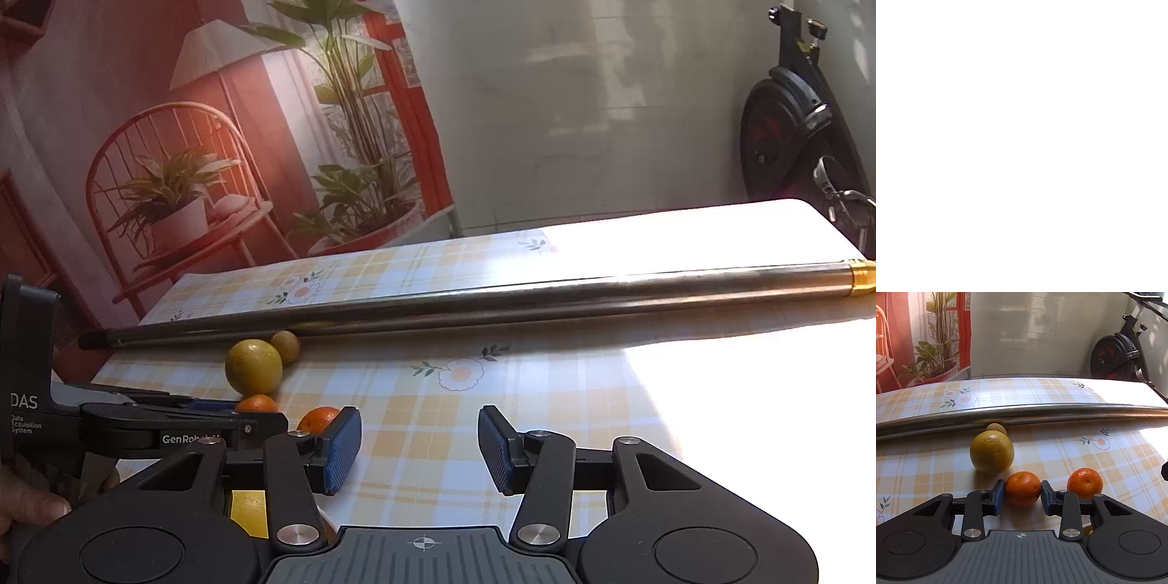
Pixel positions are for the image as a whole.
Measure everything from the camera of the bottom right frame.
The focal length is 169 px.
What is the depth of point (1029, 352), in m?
1.190
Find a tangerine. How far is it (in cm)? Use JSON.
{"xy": [1022, 488], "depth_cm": 13.6}
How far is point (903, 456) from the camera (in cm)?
17.8
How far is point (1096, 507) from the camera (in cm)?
7.9
